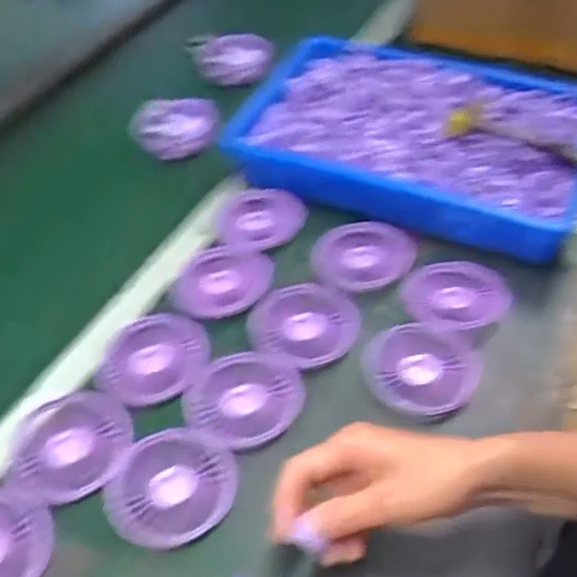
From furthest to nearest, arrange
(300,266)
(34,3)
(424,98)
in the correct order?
(34,3), (424,98), (300,266)

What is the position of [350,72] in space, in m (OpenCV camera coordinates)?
(0.074, -0.258, 0.793)

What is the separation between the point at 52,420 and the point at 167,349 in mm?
110

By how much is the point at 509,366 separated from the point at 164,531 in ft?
1.03

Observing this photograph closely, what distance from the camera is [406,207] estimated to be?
0.66 metres

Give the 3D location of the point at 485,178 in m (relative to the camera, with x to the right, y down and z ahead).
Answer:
(0.200, -0.111, 0.670)

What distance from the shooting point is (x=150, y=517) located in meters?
0.48

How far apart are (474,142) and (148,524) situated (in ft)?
1.63

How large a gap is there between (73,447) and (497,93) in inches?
23.07

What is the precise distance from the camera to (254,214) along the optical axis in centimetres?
70.0

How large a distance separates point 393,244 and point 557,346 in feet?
0.60

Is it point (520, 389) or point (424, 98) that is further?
point (424, 98)

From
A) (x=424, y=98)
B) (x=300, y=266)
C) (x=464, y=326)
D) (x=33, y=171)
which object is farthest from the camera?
(x=33, y=171)

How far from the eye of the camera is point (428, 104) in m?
0.75

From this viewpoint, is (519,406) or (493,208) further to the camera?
(493,208)

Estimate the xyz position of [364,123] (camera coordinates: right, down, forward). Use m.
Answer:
(0.084, -0.182, 0.731)

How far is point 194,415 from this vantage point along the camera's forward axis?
538 millimetres

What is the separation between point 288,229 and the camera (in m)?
0.68

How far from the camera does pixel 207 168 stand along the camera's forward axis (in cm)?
107.3

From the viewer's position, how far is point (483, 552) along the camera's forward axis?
19.19 inches

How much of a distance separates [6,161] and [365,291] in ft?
2.38

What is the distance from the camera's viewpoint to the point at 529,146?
2.245ft

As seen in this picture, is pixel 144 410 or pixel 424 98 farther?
pixel 424 98
